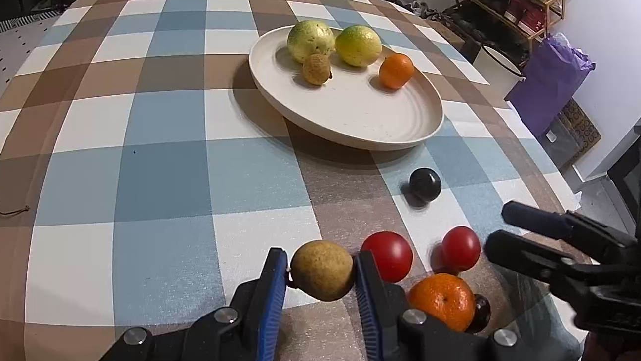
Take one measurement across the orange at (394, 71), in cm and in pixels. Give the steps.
Actual size ≈ 3.9 cm
Opposite edges: (383, 60), (406, 83)
Size in the image = sqrt((406 - 383)^2 + (83 - 60)^2) = 33 px
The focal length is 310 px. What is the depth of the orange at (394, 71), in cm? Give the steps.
Depth = focal length * actual size / size in the image = 310 * 3.9 / 33 = 36.6 cm
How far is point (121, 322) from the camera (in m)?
0.142
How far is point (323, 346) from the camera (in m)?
0.170
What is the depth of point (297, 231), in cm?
21.8
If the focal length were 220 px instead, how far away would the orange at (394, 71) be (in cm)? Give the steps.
Depth = focal length * actual size / size in the image = 220 * 3.9 / 33 = 26.0 cm
